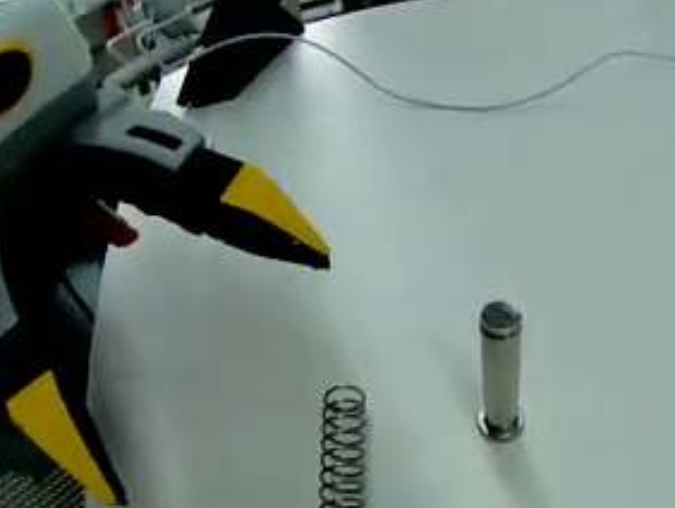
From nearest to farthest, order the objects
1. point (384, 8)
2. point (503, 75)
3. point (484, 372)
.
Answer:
point (484, 372) < point (503, 75) < point (384, 8)

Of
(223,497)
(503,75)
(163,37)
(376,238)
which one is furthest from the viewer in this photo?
(163,37)

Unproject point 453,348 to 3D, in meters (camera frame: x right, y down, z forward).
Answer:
(0.047, 0.038, 0.197)

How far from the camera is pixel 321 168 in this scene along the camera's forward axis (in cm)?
32.8

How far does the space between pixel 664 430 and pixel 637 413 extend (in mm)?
12

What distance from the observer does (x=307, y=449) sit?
0.591ft

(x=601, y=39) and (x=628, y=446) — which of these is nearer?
(x=628, y=446)

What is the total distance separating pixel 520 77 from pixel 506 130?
98 mm

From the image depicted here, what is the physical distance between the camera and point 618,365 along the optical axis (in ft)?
0.559

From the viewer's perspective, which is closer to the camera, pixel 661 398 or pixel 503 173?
pixel 661 398

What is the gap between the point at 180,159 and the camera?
18.9cm

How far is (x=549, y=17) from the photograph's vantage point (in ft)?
1.713

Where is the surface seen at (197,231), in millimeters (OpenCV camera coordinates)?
(-57, -11, 199)

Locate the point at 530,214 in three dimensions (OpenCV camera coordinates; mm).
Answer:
(98, -23, 249)

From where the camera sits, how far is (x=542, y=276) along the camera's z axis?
0.215 meters

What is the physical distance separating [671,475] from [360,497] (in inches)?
4.37

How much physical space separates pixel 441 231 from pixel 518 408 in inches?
4.67

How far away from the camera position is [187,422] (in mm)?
205

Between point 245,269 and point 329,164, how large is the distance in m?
0.099

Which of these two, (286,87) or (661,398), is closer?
(661,398)

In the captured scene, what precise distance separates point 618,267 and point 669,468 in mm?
104

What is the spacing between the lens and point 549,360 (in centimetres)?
18.1

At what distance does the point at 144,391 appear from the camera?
0.742 ft
